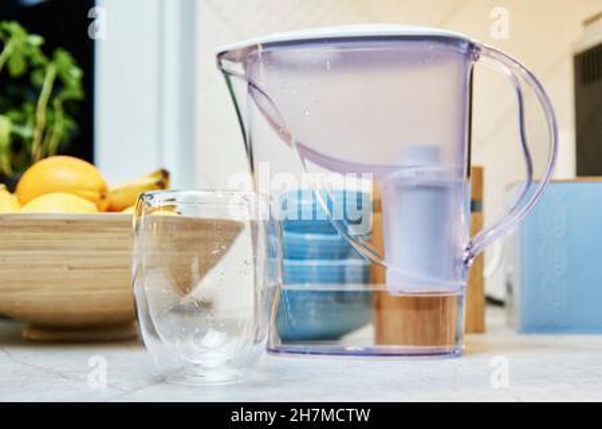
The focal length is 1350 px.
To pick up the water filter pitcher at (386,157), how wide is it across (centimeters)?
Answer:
25.9 centimeters
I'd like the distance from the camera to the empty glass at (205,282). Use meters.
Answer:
0.952 meters
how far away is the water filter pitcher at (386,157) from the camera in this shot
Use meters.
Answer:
1.034 meters
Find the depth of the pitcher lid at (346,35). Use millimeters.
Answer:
1027 millimeters
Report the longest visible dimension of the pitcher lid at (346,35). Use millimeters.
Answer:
188 millimeters
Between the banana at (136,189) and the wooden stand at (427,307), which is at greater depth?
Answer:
the banana
